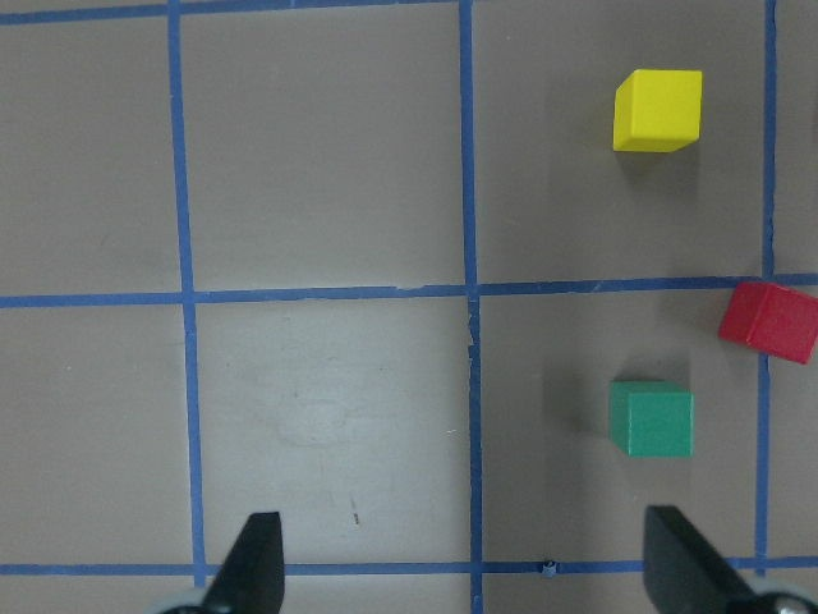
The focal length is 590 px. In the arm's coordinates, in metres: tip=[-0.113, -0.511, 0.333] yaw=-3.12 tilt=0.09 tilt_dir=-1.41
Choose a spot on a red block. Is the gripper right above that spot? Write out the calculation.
Red block: pixel (771, 319)
Going straight down, the gripper lands at: (436, 369)
Error right in the image ≈ 0.250 m
Error up in the image ≈ 0.039 m
Image right, in the arm's axes = (cos(yaw), sin(yaw)) = (cos(-3.12), sin(-3.12)) = (-1.000, -0.022)
Image up, in the arm's axes = (-sin(yaw), cos(yaw)) = (0.022, -1.000)
Move = error right · image right + error up · image up = 0.250 · (-1.000, -0.022) + 0.039 · (0.022, -1.000) = (-0.249, -0.044) m
New position = tip + move = (-0.113, -0.511) + (-0.249, -0.044) = (-0.362, -0.555) m
Length of the move = √((-0.249)² + (-0.044)²) = 0.253 m
Lined up (within 0.02 m)? 0.253 ≥ 0.02, so no
